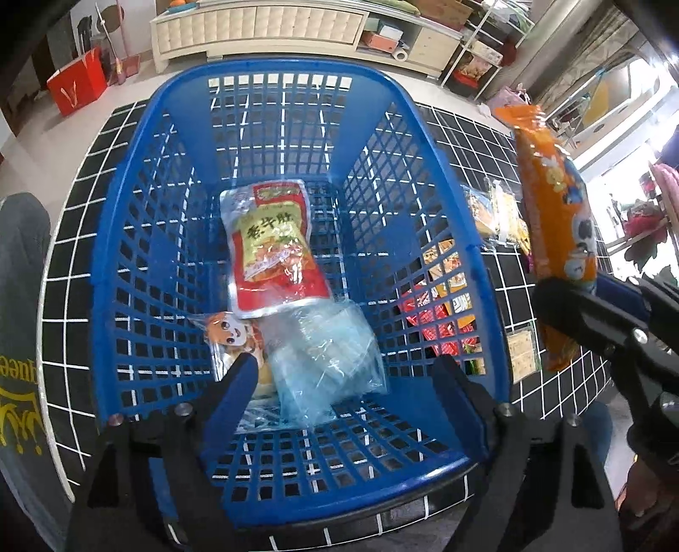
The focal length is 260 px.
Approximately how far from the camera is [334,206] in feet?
0.838

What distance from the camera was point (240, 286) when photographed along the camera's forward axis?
17.8cm

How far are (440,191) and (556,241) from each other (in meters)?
0.077

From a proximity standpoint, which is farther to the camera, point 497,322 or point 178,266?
point 178,266

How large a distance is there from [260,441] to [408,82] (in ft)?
5.553

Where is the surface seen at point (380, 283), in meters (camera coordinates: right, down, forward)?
(0.030, -0.001, 0.209)

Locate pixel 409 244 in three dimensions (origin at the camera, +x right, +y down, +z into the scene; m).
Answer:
(0.043, -0.026, 0.167)

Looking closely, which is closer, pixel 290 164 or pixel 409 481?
pixel 409 481

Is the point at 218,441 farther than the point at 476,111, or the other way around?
the point at 476,111

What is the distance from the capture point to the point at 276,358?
0.152 metres

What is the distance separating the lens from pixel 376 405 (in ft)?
0.671

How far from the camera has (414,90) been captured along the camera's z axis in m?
1.135

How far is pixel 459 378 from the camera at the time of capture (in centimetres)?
8.9

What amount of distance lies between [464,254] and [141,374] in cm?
25.7

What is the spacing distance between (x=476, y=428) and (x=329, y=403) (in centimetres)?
10.2

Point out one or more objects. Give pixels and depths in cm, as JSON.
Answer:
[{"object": "small bag", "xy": [229, 336], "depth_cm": 15.1}, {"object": "red-and-yellow pouch", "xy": [272, 249], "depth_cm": 19.4}, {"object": "blue basket", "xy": [429, 178], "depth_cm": 13.7}]

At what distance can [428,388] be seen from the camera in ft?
0.469

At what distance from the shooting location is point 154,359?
107mm
